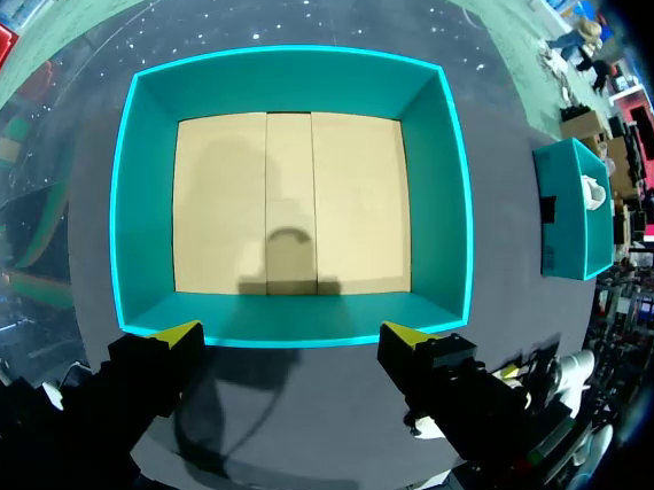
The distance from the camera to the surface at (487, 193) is 379 mm.
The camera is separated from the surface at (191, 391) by 321 mm.
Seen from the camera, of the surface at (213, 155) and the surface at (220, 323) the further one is the surface at (213, 155).
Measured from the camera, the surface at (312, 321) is 242 mm away.
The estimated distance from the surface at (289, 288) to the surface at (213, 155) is 222 mm.
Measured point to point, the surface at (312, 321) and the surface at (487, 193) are 387 mm apart.
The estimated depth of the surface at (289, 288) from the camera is 332 mm.
